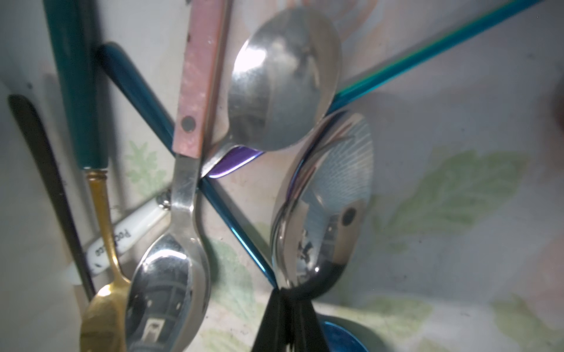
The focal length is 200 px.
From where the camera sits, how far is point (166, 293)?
0.287 ft

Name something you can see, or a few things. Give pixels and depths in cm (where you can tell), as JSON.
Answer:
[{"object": "silver spoon", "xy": [324, 198]}, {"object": "blue spoon bowl", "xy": [341, 335], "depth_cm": 9.7}]

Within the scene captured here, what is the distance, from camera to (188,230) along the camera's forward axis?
0.095 metres

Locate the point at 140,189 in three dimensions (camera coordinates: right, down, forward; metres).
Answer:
(-0.075, 0.004, 0.103)

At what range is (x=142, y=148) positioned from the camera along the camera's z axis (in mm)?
99

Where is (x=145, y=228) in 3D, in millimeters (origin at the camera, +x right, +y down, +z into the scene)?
(-70, 23, 101)

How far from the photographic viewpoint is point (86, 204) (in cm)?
11.0

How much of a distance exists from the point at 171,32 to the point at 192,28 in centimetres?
1.7

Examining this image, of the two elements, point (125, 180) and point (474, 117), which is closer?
point (474, 117)

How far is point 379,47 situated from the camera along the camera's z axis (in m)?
0.076

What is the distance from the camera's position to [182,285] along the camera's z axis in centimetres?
8.9

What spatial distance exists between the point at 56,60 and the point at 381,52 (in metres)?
0.136

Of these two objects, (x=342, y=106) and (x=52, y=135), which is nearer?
(x=342, y=106)

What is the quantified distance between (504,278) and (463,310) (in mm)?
21

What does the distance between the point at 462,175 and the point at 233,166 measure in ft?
0.317

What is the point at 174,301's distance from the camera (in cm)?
8.7

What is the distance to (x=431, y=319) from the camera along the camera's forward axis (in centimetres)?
9.3
